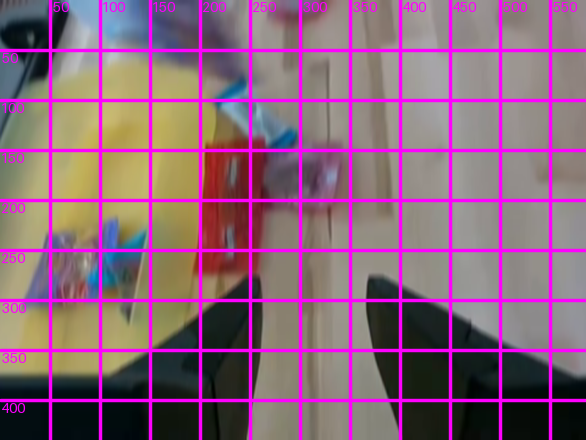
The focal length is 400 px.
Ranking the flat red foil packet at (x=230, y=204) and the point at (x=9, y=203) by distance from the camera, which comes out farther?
the point at (x=9, y=203)
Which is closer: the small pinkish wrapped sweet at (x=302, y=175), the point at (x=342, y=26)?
the small pinkish wrapped sweet at (x=302, y=175)
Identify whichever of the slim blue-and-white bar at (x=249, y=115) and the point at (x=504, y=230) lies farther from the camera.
the slim blue-and-white bar at (x=249, y=115)
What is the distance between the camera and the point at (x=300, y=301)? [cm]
roughly 26.6 cm
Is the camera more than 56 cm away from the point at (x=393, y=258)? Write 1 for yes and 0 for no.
0
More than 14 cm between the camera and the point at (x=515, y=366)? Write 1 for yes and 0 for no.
0
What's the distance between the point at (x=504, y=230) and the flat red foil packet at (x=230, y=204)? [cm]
roughly 18.7 cm
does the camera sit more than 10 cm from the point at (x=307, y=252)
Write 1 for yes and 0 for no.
1
